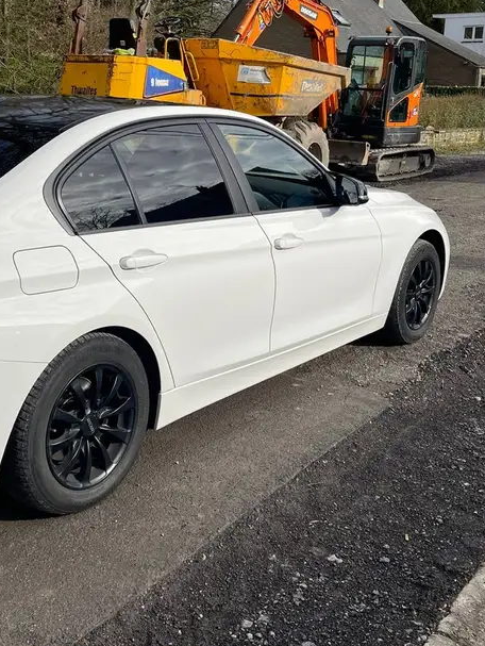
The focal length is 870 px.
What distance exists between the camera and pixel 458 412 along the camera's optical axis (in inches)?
186

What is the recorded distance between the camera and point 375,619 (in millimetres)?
2901

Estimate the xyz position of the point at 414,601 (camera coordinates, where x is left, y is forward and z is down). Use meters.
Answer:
(-0.56, 3.01, 0.91)

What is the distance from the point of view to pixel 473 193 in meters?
14.6

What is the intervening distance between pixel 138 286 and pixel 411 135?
15162 millimetres

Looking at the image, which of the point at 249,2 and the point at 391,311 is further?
the point at 249,2

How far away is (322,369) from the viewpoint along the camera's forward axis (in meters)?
5.21

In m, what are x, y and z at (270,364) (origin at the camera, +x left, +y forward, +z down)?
(-0.13, 4.26, 0.20)

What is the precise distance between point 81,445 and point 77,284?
0.62 meters

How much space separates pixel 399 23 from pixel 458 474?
46623 mm

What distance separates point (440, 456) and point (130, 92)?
763 cm

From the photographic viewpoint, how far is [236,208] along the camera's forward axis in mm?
4006

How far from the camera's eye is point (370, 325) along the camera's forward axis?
515cm

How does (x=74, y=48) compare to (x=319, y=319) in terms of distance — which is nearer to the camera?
(x=319, y=319)

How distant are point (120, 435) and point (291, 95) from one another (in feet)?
33.8

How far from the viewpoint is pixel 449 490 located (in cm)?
383

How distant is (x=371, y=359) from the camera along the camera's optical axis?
543 cm

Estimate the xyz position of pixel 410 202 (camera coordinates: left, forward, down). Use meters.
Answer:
(-1.04, 5.51, -0.76)

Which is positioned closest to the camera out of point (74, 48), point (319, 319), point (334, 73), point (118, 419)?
point (118, 419)

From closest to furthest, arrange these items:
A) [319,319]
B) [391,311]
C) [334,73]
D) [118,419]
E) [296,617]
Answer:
[296,617] < [118,419] < [319,319] < [391,311] < [334,73]

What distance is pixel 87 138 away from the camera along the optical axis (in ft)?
11.2

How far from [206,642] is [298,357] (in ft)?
6.43

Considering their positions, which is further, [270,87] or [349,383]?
[270,87]
